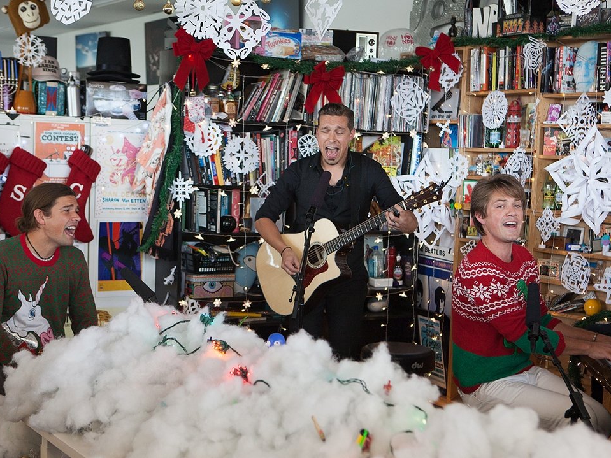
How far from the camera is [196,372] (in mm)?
1656

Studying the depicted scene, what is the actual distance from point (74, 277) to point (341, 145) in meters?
1.36

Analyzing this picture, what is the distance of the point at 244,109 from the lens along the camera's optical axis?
4399 millimetres

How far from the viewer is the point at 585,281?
4.03m

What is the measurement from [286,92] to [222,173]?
1.99ft

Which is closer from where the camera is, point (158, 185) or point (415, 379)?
point (415, 379)

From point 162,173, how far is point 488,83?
6.46 feet

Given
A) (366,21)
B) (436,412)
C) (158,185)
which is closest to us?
(436,412)

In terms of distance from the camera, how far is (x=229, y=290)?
438cm

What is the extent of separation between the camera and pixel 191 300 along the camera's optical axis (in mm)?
4233

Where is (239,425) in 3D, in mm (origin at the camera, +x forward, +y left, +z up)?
(1458, 128, -381)

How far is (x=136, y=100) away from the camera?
4.28 m

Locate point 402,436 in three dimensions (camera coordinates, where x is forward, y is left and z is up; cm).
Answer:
(135, -17, -37)

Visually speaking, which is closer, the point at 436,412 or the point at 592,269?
the point at 436,412

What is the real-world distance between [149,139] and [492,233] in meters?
2.29

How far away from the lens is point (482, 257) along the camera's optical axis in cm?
254

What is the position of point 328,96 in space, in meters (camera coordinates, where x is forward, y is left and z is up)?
(4.38, -0.13, 0.77)

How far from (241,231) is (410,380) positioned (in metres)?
2.97

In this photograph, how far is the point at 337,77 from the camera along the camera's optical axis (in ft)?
14.3

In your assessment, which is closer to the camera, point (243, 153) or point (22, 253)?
point (22, 253)

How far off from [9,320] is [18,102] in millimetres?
1595

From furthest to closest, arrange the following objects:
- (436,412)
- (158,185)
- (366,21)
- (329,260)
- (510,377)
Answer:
(366,21), (158,185), (329,260), (510,377), (436,412)

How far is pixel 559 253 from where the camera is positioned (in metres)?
4.18
